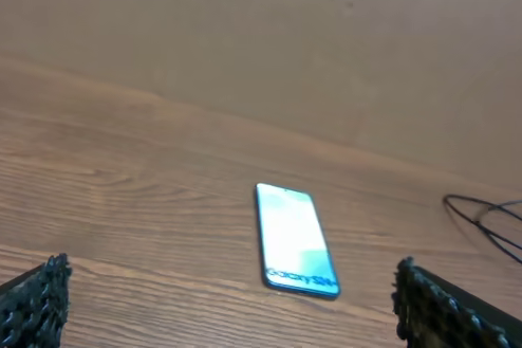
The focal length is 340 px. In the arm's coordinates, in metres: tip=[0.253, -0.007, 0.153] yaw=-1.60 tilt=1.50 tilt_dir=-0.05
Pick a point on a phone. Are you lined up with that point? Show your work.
Phone: at (299, 272)
Spot straight below the gripper: below the picture
Gap right in the picture ≈ 0.115 m
Gap up in the picture ≈ 0.164 m
Picture right, in the arm's axes = (cos(yaw), sin(yaw)) = (cos(-1.60), sin(-1.60)) = (-0.029, -1.000)
Picture up, in the arm's axes = (-sin(yaw), cos(yaw)) = (1.000, -0.029)
Move = gap right × picture right + gap up × picture up = 0.115 × (-0.029, -1.000) + 0.164 × (1.000, -0.029) = (0.161, -0.120) m
Target = tip + move = (0.253, -0.007) + (0.161, -0.120) = (0.414, -0.127) m
Distance to move = √(0.161² + (-0.120)²) = 0.201 m
Lined up (within 0.02 m)? 0.201 ≥ 0.02, so no
